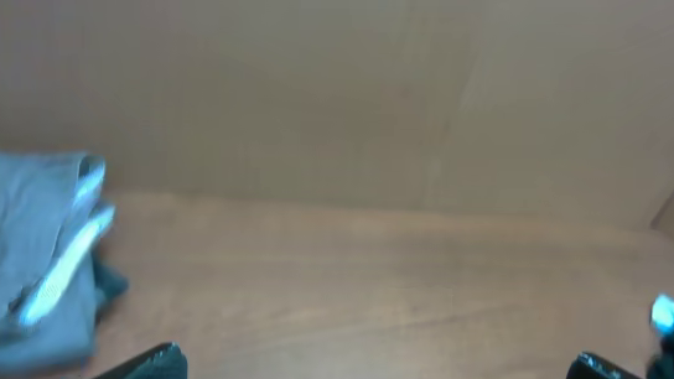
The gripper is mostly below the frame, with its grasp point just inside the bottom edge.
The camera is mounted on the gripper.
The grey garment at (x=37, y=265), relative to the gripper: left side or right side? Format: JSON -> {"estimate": "left"}
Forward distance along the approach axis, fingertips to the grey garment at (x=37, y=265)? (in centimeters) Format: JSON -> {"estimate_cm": 26.2}
